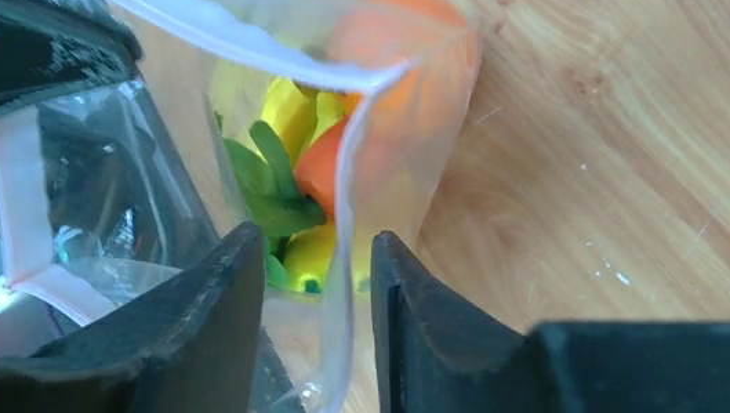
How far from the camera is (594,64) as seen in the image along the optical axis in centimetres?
38.2

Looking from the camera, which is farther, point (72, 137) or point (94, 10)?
point (72, 137)

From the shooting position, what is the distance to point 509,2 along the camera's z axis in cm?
41.2

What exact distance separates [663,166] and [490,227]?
10.6 cm

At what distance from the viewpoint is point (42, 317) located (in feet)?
1.622

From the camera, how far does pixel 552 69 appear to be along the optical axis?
0.390 meters

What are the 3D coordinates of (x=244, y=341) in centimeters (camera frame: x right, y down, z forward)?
(-2.7, 2.9, 13.1)

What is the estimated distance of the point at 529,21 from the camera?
0.404 meters

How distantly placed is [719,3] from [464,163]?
7.20 inches

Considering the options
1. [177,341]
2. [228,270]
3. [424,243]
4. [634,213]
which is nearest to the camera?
[177,341]

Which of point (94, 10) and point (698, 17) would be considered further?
point (698, 17)

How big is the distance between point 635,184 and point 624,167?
0.039 ft

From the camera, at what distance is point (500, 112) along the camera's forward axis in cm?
39.7

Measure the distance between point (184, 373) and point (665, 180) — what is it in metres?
0.337

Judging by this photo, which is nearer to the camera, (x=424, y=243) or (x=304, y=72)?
(x=304, y=72)

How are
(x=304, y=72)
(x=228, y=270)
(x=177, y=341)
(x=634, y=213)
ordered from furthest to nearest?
1. (x=634, y=213)
2. (x=304, y=72)
3. (x=228, y=270)
4. (x=177, y=341)

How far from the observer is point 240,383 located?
0.128 meters

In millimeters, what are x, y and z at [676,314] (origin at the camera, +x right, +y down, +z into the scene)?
(171, 58, 336)

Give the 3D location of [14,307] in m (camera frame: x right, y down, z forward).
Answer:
(-0.307, 0.088, 0.508)

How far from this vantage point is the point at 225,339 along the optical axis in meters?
0.110

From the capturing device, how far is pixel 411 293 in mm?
98

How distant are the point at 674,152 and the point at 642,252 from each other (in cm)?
6.2

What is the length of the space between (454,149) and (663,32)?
0.486 ft
